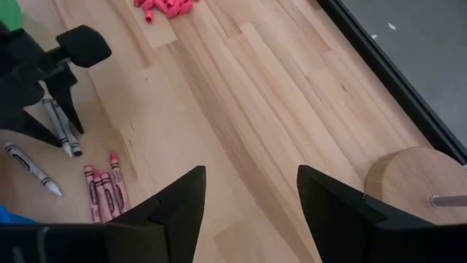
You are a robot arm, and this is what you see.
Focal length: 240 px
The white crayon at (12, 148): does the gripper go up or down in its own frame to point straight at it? Down
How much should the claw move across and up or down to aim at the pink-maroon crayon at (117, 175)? 148 mm to the left, then 92 mm down
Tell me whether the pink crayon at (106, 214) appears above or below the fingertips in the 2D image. Below
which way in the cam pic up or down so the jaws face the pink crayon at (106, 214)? Down
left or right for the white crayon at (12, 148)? Left
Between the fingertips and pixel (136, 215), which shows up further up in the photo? The fingertips
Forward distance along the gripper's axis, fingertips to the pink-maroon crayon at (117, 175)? 152 mm
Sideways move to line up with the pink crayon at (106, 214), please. 154 mm to the left
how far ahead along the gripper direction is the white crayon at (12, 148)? 157 mm
